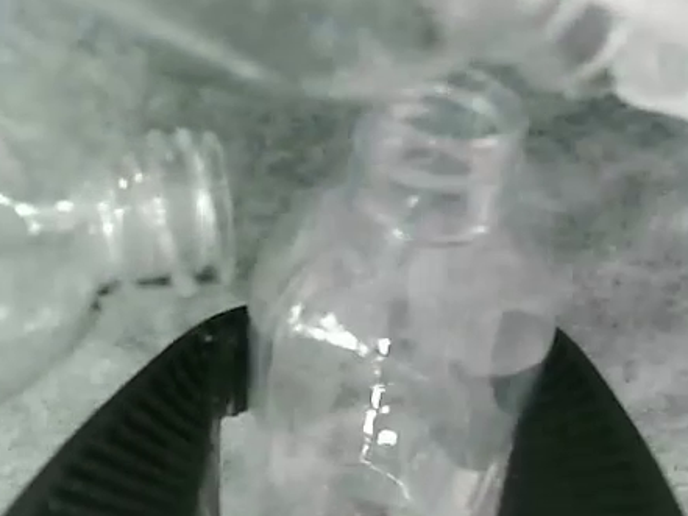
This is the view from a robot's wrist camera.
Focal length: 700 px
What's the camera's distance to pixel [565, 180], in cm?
About 11.1 cm.

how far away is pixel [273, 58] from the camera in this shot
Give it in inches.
About 3.6 in.

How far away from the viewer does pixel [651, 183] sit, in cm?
About 11.3 cm.

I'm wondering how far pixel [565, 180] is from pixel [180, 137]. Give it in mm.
About 60 mm.

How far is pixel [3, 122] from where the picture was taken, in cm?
About 9.4 cm.

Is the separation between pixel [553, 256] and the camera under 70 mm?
No.

